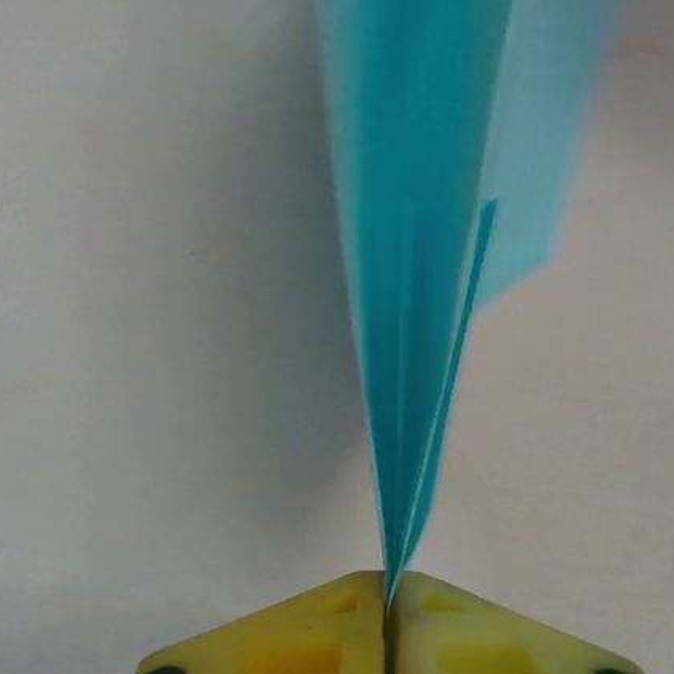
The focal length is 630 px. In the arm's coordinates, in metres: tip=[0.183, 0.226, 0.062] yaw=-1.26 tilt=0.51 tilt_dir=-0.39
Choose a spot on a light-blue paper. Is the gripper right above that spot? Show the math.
Light-blue paper: at (457, 94)
Spot straight below the gripper: (315, 512)
Error right in the picture ~ 0.032 m
Error up in the picture ~ 0.093 m
Picture right, in the arm's axes = (cos(yaw), sin(yaw)) = (cos(-1.26), sin(-1.26)) = (0.306, -0.952)
Picture up, in the arm's axes = (-sin(yaw), cos(yaw)) = (0.952, 0.306)
Move = error right * picture right + error up * picture up = 0.032 * (0.306, -0.952) + 0.093 * (0.952, 0.306) = (0.098, -0.002) m
New position = tip + move = (0.183, 0.226) + (0.098, -0.002) = (0.281, 0.224) m
Length of the move = sqrt(0.098**2 + (-0.002)**2) = 0.098 m
Lined up (within 0.02 m)? 0.098 >= 0.02, so no
